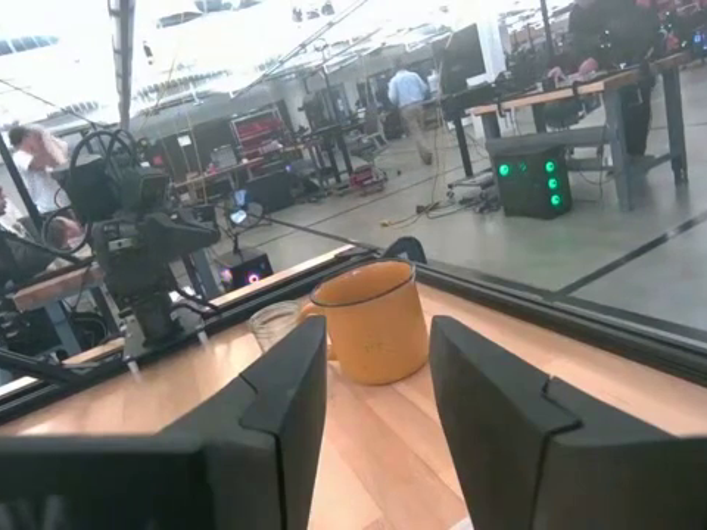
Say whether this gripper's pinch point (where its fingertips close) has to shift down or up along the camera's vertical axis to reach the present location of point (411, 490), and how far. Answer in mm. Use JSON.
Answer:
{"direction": "down", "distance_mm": 138}

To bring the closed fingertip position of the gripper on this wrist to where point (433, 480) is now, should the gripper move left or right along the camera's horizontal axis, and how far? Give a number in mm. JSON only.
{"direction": "right", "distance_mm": 49}

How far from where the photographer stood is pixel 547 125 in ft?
12.571

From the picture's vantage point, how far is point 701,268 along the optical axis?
96.78 inches

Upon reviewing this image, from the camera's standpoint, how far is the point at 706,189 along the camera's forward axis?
11.173 feet

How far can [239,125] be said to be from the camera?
529.6 centimetres

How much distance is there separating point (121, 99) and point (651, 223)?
15.849ft

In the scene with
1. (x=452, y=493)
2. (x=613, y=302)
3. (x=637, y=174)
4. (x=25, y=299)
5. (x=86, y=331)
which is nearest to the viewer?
(x=452, y=493)

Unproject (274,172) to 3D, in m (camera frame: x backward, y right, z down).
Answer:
(-5.428, -0.908, -1.055)

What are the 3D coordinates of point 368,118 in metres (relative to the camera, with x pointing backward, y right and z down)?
(-5.428, 0.171, -1.670)

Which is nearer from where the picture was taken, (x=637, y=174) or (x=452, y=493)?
(x=452, y=493)

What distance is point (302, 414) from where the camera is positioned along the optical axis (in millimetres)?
72

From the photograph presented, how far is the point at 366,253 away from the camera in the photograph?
2.849 ft

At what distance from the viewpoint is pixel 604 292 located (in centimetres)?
251.5

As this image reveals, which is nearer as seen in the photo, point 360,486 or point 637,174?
point 360,486

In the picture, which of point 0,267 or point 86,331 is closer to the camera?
point 0,267

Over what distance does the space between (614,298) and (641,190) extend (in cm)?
175.8

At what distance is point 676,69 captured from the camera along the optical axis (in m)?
3.534

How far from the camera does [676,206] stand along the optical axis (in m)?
3.278

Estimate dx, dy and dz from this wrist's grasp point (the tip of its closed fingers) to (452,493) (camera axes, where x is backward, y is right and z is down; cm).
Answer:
(-20.7, 5.9, 13.4)

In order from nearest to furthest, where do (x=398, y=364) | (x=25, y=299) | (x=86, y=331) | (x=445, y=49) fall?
(x=398, y=364) < (x=25, y=299) < (x=86, y=331) < (x=445, y=49)

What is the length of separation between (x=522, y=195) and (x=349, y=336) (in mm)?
3717

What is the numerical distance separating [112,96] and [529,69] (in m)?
3.973

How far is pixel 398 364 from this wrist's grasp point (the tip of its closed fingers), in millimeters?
368

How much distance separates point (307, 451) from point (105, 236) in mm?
576

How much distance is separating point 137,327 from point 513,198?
363.6cm

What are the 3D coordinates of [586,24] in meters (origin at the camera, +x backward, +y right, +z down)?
(-3.506, 1.705, -1.761)
